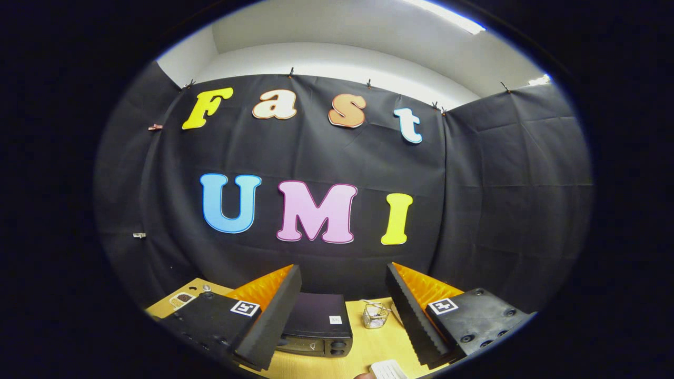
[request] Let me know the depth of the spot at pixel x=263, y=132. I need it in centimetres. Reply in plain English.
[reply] Depth: 76.1cm.
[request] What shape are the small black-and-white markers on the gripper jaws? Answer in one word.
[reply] Square
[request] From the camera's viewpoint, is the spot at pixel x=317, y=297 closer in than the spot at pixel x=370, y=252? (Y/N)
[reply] Y.
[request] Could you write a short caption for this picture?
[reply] Colorful letters hang on a black curtain above a table, seen through a fisheye lens between two gripper jaws.
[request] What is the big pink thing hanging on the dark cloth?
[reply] A letter M
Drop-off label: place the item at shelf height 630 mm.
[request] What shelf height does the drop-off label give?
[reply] The label gives a shelf height of 630 mm.
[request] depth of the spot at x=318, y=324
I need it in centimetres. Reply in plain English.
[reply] Around 31.3cm.
